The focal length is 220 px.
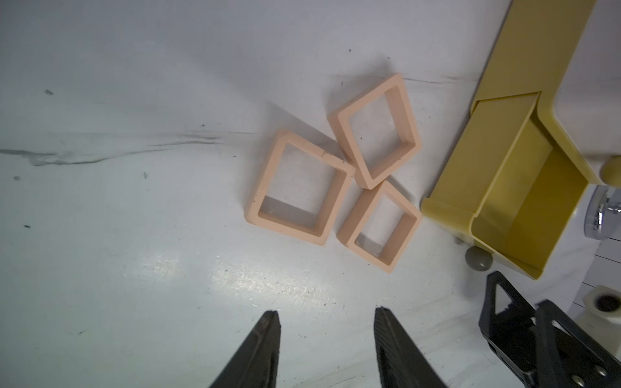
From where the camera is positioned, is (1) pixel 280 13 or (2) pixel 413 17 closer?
(1) pixel 280 13

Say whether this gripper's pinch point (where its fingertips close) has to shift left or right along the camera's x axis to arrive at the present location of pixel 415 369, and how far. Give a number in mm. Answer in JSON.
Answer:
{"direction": "right", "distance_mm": 26}

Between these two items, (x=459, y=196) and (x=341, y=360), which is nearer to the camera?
(x=459, y=196)

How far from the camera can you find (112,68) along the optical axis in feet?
0.40

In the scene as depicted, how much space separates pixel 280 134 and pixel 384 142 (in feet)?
0.36

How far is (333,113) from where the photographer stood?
6.93 inches

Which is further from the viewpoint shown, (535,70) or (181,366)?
(535,70)

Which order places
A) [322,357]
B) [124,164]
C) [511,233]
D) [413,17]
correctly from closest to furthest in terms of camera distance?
[124,164] < [413,17] < [322,357] < [511,233]

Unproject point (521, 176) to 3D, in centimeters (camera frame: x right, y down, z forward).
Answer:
(28.8, -2.4, 31.1)

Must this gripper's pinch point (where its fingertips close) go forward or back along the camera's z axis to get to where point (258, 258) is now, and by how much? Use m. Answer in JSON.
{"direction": "forward", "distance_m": 0.091}

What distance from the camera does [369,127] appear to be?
0.20m

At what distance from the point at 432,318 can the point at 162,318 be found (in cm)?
34.1

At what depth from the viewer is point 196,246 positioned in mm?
163

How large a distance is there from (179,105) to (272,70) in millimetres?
66

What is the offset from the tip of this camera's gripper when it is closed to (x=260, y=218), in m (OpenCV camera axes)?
(-0.045, -0.034, 0.068)

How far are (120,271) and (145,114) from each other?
0.328ft

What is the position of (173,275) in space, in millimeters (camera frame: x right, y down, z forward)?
(-109, 56, 161)

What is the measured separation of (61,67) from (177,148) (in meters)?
0.06

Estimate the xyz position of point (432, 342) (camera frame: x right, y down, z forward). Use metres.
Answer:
(0.176, 0.218, 0.341)

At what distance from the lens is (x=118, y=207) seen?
0.14 metres

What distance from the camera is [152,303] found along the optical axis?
0.16 metres

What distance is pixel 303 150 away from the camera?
0.549 ft

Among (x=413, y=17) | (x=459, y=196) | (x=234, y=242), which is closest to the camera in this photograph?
(x=234, y=242)

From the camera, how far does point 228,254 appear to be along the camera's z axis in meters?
0.17

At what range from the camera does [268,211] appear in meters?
0.18

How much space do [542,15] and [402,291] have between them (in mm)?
319

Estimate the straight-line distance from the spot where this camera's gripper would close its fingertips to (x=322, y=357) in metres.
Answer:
0.20
